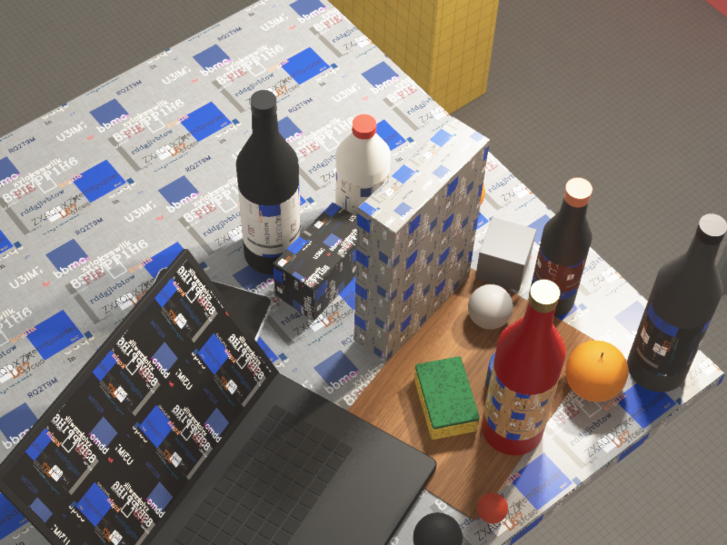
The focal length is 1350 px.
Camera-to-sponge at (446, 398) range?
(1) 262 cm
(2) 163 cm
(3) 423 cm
(2)
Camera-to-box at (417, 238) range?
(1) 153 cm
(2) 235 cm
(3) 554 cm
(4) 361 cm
(1)
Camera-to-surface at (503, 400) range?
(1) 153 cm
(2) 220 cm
(1)
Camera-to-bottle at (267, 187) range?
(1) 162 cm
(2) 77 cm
(1)
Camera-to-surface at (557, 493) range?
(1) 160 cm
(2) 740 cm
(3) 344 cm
(1)
